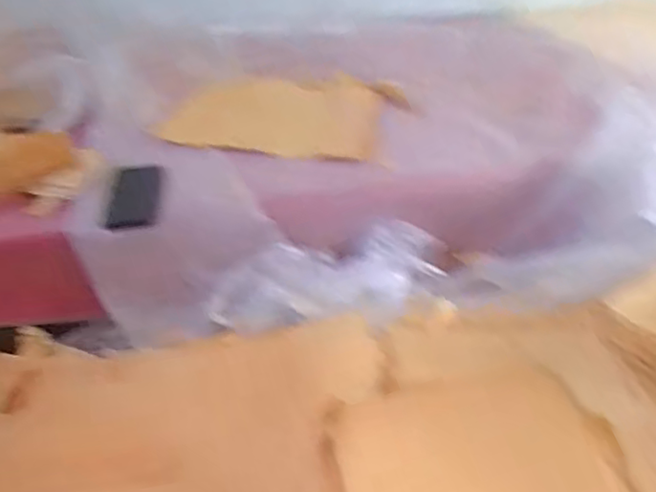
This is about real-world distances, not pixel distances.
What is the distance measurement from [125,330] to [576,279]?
688 mm

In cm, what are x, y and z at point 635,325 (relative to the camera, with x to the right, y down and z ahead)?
(35.9, 9.3, 74.5)

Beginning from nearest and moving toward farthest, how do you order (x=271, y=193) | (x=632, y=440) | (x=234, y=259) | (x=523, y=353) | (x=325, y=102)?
(x=632, y=440)
(x=523, y=353)
(x=234, y=259)
(x=271, y=193)
(x=325, y=102)

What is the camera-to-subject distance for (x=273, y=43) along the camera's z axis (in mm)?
1284

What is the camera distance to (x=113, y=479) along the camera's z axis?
0.80m

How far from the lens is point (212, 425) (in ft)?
2.67

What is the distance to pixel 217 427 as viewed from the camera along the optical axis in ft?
2.66

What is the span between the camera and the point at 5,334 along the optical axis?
98.7cm

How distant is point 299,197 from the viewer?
1028mm

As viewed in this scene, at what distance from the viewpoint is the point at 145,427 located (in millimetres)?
833

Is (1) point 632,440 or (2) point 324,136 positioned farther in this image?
(2) point 324,136

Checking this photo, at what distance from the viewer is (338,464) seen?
754mm

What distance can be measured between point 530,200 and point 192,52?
0.73m

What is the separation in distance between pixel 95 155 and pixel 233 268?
0.34 meters

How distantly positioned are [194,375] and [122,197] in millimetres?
291

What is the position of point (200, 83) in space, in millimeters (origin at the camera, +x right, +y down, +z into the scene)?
(-270, -343, 1352)

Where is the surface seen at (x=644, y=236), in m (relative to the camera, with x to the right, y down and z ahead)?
(0.437, -0.013, 0.882)

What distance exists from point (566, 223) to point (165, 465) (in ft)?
2.37

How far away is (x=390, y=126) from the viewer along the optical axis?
128.7 cm

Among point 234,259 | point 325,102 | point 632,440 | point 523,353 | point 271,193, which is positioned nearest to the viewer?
point 632,440

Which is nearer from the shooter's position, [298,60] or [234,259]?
[234,259]

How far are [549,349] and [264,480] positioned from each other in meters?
0.39
